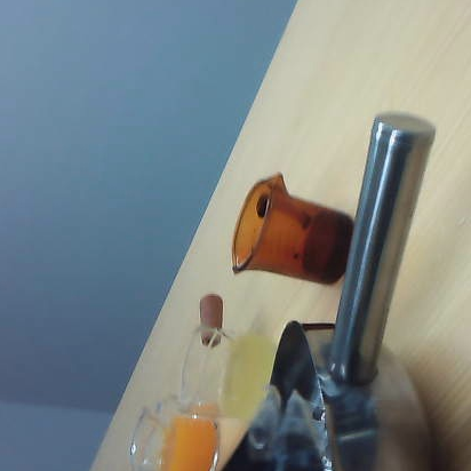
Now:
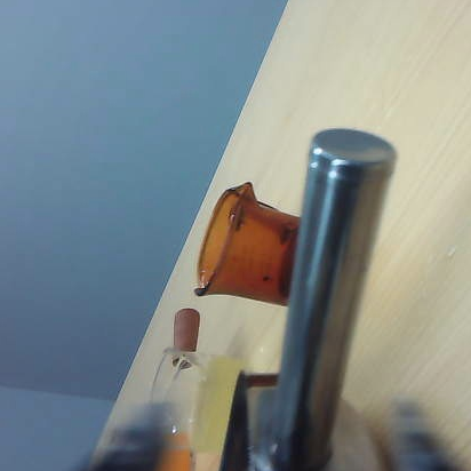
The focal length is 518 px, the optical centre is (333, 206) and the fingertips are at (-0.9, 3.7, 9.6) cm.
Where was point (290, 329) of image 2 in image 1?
[352, 265]
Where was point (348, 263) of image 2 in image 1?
[400, 209]
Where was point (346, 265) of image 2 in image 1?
[399, 210]
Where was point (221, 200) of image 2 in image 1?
[251, 191]
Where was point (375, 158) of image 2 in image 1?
[423, 130]
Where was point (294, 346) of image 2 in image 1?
[355, 279]
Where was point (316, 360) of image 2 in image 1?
[375, 286]
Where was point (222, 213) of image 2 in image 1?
[252, 202]
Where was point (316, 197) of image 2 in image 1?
[378, 161]
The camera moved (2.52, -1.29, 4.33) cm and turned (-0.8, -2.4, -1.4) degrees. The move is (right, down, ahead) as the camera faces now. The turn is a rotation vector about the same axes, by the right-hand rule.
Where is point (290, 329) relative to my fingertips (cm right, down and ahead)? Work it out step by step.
In image 1: (352, 265)
Lens distortion: small
Corrected for the turn = (352, 265) rotated by (0.8, 2.4, 1.4) degrees = (372, 259)
Disparity in x = 372 − 290 = 82 px
Pixels from centre = 372 − 333 = 39 px
Depth = (focal length × move right − pixels from centre × move ahead) / disparity = (518 × 2.52 − 39 × 4.33) / 82 = (1305.36 − 168.87) / 82 = 1136.49 / 82 = 13.9 cm
Right of the camera = (x − centre x) × depth / focal length = (290 − 333) × 13.9 / 518 = -1.2 cm
Down from the camera = (y − centre y) × depth / focal length = (329 − 206) × 13.9 / 518 = 3.3 cm
Offset = (right, down, depth) − fingertips = (-1.2, 3.3, 13.9) − (-0.9, 3.7, 9.6) = (-0.3, -0.4, 4.3) cm
If I closed now, would that point be between the fingertips? no
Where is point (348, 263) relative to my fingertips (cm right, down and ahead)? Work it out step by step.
In image 1: (400, 209)
Lens distortion: small
Corrected for the turn = (400, 209) rotated by (0.8, 2.4, 1.4) degrees = (422, 204)
Disparity in x = 422 − 348 = 74 px
Pixels from centre = 422 − 333 = 89 px
Depth = (focal length × move right − pixels from centre × move ahead) / disparity = (518 × 2.52 − 89 × 4.33) / 74 = (1305.36 − 385.37) / 74 = 919.99 / 74 = 12.4 cm
Right of the camera = (x − centre x) × depth / focal length = (348 − 333) × 12.4 / 518 = 0.4 cm
Down from the camera = (y − centre y) × depth / focal length = (263 − 206) × 12.4 / 518 = 1.4 cm
Offset = (right, down, depth) − fingertips = (0.4, 1.4, 12.4) − (-0.9, 3.7, 9.6) = (1.3, -2.3, 2.8) cm
If I closed now, would that point be between the fingertips? no
